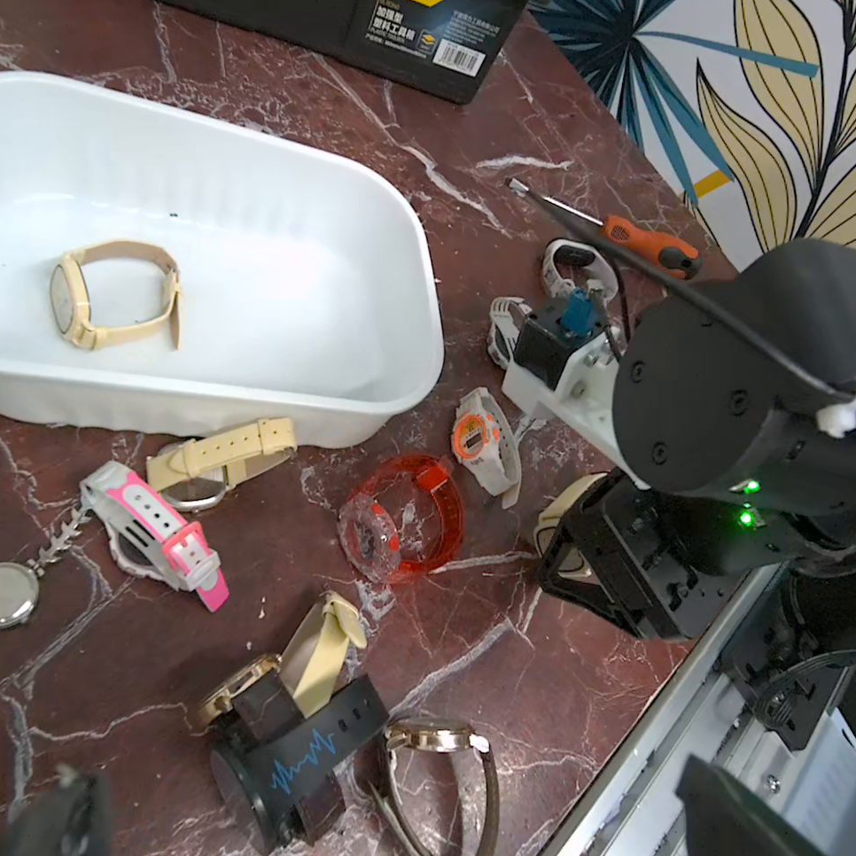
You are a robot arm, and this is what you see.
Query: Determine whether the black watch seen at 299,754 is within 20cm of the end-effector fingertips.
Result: Yes.
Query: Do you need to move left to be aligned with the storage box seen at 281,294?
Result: Yes.
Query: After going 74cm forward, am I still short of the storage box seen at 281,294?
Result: No.
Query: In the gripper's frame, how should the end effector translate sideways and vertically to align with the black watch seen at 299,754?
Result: Left: 3.5cm, then down: 10.4cm.
